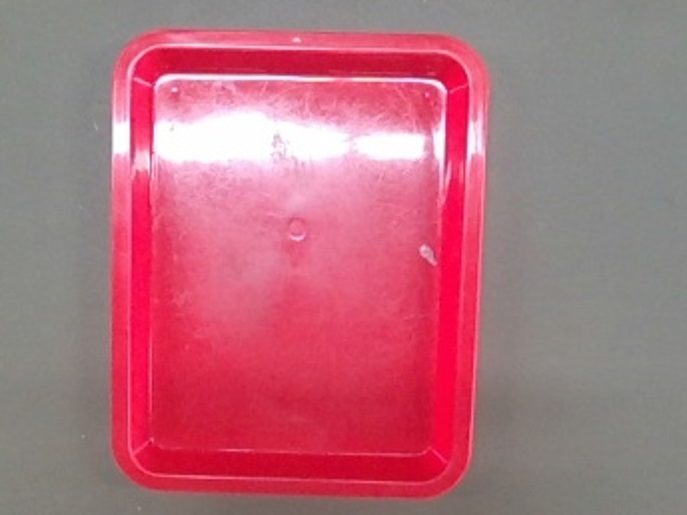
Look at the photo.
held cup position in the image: can't see any held cup
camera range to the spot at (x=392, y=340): 0.58 metres
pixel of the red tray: (x=294, y=286)
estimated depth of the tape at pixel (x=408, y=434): no tape in this image
